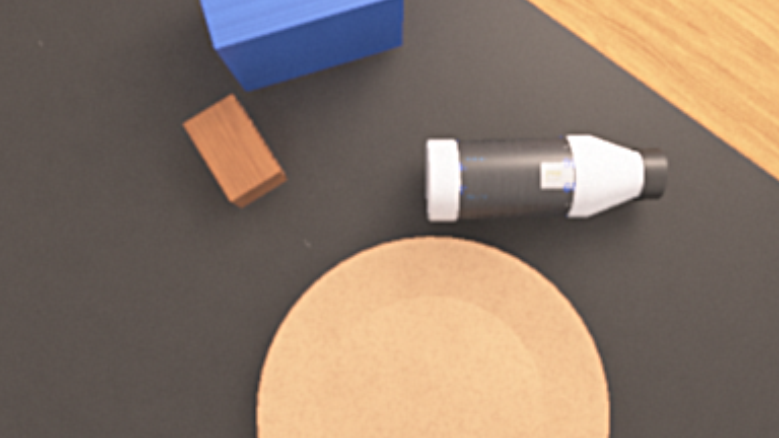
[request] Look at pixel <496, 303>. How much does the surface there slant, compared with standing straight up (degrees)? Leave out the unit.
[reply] 73
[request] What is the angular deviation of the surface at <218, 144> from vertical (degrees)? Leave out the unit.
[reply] 90
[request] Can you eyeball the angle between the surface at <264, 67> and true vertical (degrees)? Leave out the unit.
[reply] 0
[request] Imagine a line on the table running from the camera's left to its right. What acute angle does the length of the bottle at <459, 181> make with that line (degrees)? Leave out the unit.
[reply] 2
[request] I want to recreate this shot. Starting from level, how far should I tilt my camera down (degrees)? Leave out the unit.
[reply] 83
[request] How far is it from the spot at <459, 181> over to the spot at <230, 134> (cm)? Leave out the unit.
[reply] 14
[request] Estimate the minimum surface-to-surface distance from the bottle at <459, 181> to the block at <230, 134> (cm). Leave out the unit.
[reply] 9
